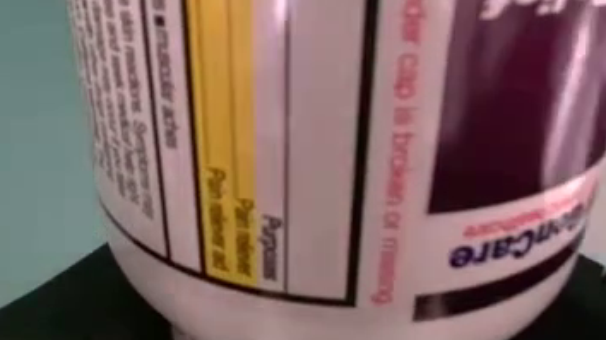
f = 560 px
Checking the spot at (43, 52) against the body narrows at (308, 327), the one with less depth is the body narrows at (308, 327).
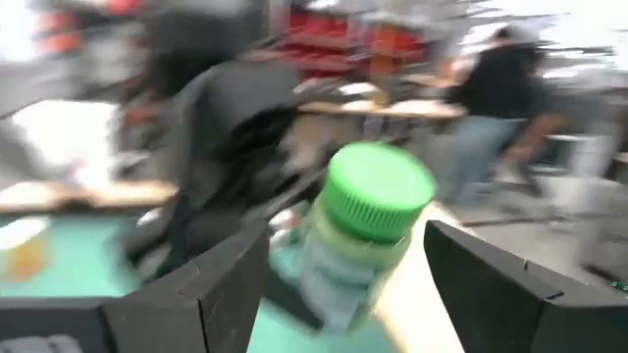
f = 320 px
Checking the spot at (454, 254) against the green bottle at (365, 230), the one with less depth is the spot at (454, 254).
